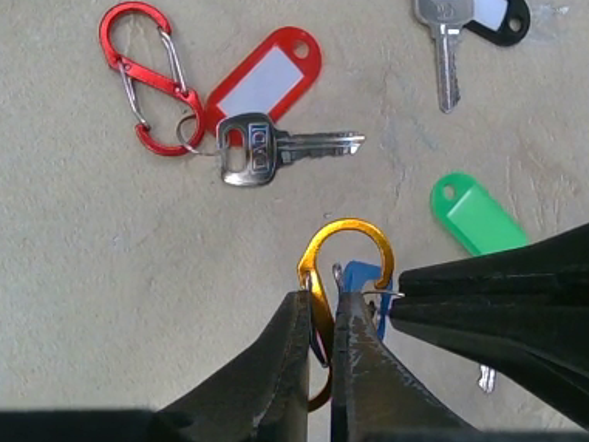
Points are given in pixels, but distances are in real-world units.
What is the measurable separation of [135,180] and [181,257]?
2.9 cm

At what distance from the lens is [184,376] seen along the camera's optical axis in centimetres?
20.5

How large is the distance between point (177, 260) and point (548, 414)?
160 mm

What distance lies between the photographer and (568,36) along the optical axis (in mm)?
240

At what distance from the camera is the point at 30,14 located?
0.193 meters

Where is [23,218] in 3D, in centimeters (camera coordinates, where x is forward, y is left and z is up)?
(19.3, 8.2, 0.1)

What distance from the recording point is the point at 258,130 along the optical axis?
0.205 metres

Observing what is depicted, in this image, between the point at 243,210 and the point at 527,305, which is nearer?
the point at 527,305

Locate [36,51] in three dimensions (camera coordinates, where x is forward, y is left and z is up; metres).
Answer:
(0.193, 0.080, 0.053)

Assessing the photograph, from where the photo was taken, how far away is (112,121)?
199mm

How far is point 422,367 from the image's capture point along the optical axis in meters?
0.225

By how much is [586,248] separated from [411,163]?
0.126 meters

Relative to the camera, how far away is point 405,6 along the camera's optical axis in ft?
0.730

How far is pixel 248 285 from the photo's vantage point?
210 mm

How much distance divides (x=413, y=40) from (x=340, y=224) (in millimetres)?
105

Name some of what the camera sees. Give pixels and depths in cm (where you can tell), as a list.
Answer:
- orange S-shaped clip [350, 243]: 21.9 cm
- green tag [476, 215]: 22.6 cm
- blue-tagged key [365, 286]
- red clip [139, 76]: 19.5 cm
- red-tagged key [263, 150]: 20.7 cm
- black-tagged key [442, 27]: 22.2 cm

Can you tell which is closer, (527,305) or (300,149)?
(527,305)

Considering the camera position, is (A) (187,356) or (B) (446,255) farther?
(B) (446,255)
